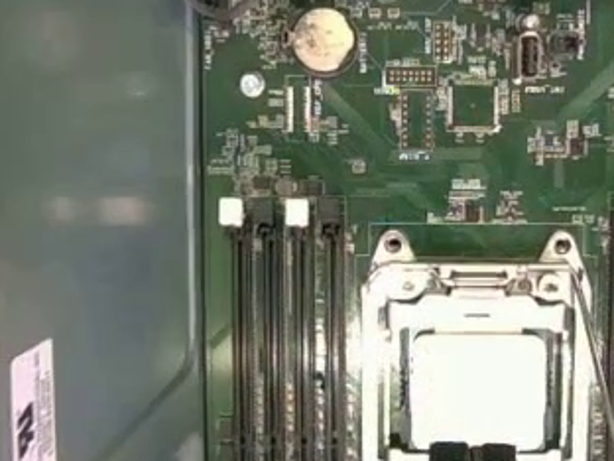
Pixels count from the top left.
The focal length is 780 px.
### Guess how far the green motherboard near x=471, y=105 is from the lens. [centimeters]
24.8

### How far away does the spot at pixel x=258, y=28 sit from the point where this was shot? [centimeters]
25.5

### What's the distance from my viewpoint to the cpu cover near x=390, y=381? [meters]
0.260

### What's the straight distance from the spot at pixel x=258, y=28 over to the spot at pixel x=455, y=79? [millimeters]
66

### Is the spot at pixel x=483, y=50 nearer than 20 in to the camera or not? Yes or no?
Yes

